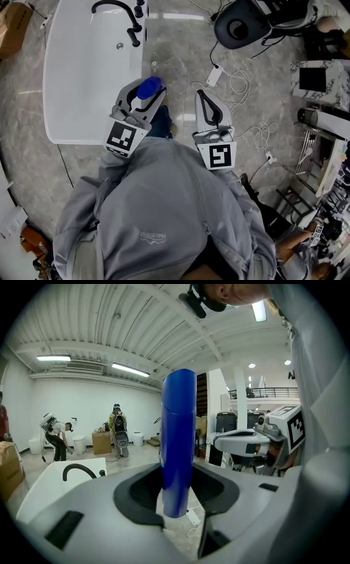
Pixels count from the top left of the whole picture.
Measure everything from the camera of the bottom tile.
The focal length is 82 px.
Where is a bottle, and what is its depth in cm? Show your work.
Pixel: (179, 443)
Opposite edges: (161, 442), (194, 444)
Size in the image = √((194 − 161)² + (444 − 442)²) = 33 px
Physical size ≈ 2.8 cm
Depth = focal length × physical size / size in the image = 82 × 2.8 / 33 = 7.0 cm
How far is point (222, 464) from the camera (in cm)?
142.2
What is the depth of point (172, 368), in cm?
254.5
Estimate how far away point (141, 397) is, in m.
3.547
